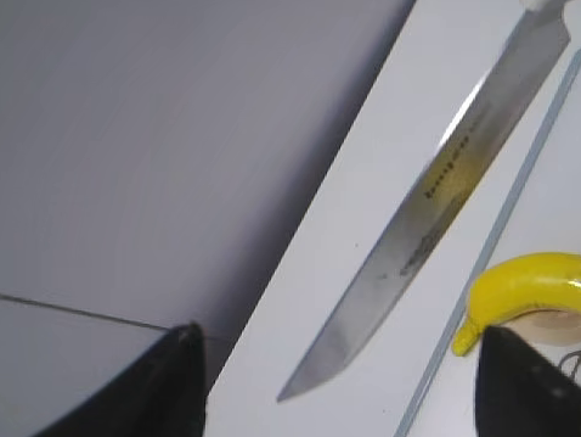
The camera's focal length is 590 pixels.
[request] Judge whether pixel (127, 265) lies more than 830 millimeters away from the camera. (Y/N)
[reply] N
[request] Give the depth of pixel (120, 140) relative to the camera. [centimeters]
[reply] 44.3 centimeters
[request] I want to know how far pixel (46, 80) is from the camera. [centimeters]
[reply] 39.3 centimeters
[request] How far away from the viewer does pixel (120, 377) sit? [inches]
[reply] 3.8 inches
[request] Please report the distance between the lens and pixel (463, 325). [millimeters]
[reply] 397 millimeters
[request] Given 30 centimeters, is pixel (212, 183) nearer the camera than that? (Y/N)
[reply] N
